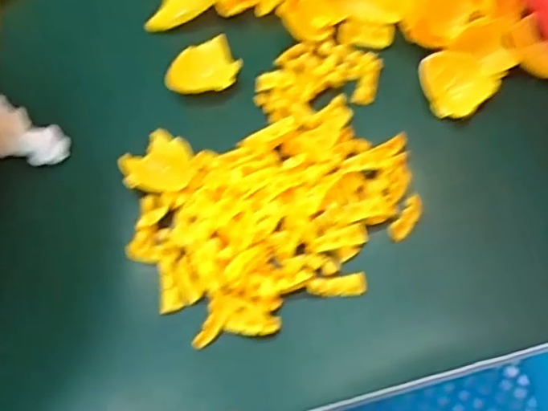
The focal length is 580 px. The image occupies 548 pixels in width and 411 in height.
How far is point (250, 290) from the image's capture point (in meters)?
0.320

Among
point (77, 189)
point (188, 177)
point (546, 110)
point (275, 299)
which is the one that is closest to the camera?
point (275, 299)

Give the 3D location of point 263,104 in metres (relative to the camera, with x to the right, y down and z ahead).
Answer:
(-0.007, -0.067, 0.386)

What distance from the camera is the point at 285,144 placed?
1.195 ft

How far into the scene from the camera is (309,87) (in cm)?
38.6

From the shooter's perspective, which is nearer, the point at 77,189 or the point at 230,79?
the point at 230,79

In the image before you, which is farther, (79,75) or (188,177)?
(79,75)

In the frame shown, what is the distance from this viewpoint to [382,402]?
40.8 centimetres

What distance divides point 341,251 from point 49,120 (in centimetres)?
24.5

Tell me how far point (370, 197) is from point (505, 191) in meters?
0.139

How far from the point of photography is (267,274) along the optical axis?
32.2 cm

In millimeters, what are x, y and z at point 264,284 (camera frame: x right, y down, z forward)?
(-5, 43, 319)

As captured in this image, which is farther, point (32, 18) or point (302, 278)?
point (32, 18)

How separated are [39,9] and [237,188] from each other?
215 mm

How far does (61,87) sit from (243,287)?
0.232 meters

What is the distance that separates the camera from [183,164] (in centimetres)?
35.7

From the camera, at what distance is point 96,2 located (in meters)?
0.462

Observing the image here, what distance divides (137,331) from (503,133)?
33.7 cm

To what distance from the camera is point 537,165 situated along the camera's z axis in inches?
15.86

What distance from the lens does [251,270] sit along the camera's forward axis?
32.0 centimetres

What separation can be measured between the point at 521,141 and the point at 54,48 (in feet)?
1.130

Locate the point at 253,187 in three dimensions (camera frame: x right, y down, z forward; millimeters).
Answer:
(-12, -11, 341)

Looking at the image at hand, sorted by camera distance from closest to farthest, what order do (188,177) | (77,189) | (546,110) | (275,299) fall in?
(275,299), (188,177), (546,110), (77,189)
